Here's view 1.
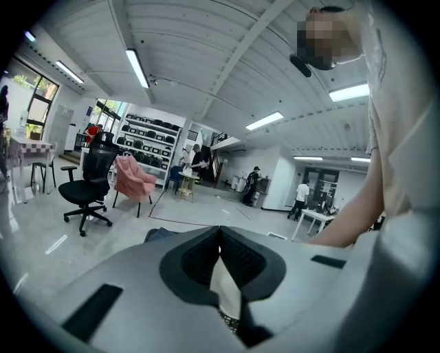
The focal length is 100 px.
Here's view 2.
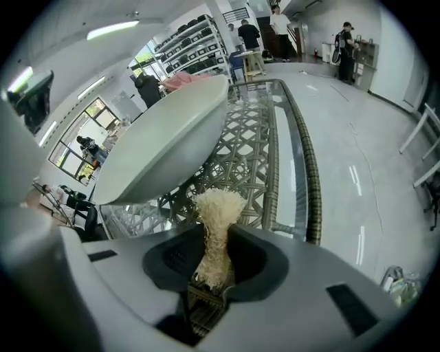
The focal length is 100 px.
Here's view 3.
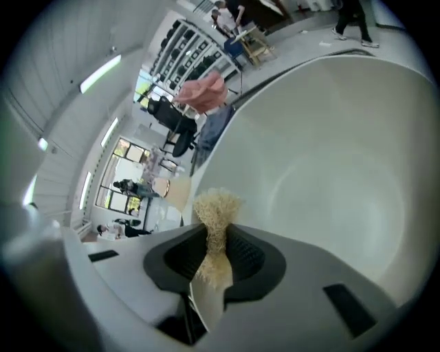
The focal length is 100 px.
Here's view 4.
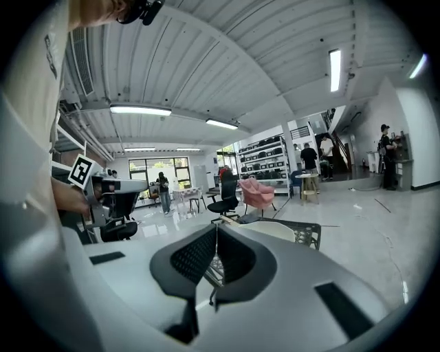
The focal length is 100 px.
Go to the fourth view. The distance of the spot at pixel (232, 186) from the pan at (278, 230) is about 169cm.
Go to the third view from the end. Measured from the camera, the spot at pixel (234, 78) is 232cm away.
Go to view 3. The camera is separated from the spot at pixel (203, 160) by 38cm.
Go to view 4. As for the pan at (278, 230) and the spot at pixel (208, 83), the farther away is the spot at pixel (208, 83).
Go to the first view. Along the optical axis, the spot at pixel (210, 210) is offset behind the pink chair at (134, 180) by 136cm.
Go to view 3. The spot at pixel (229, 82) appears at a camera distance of 218cm.
